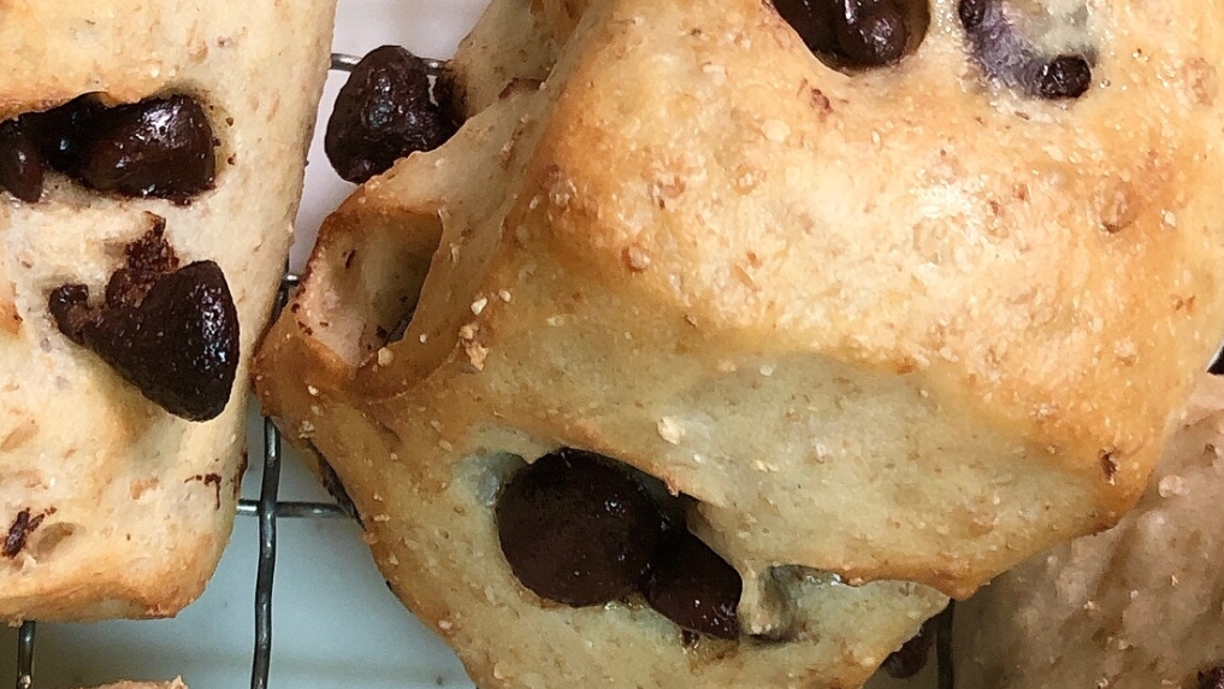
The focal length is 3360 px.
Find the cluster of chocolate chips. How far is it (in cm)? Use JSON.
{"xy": [612, 542], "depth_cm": 21.4}
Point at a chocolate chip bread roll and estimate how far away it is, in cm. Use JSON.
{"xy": [806, 195], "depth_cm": 19.9}
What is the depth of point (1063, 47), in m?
0.205
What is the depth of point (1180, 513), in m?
0.227
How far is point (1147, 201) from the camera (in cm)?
20.5
